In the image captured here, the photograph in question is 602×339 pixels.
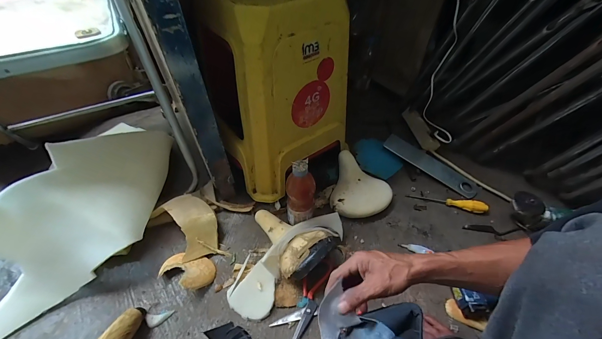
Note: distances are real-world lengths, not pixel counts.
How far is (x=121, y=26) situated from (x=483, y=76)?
95.7 centimetres

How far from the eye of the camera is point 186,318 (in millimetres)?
542

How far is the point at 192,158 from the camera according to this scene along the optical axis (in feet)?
2.284

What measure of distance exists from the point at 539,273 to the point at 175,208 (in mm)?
648

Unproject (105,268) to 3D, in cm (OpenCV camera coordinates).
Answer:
(-45.5, 23.0, 59.5)

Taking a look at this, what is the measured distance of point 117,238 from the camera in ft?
1.744

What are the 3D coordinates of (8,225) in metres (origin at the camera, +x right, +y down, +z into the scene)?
(-0.577, 0.111, 0.505)

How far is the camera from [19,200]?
50.4 cm

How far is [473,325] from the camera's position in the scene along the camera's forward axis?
1.808 ft

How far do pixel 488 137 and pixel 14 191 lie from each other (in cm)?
119.6

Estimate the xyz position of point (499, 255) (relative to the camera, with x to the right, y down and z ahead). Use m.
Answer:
(0.277, 0.121, 0.357)

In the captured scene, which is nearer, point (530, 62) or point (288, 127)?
point (288, 127)

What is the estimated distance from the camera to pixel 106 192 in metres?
0.576

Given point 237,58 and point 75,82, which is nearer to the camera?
point 237,58

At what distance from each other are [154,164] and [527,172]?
1128mm

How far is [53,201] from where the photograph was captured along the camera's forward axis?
1.695 ft

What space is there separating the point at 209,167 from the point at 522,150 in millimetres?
915

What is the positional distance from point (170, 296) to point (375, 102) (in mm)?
912

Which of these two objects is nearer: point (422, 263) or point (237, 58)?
point (422, 263)

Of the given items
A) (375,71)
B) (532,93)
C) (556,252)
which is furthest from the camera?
(375,71)

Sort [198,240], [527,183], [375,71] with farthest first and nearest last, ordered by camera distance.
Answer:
[375,71]
[527,183]
[198,240]

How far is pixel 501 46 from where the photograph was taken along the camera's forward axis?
28.31 inches

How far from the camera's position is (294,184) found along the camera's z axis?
570 millimetres
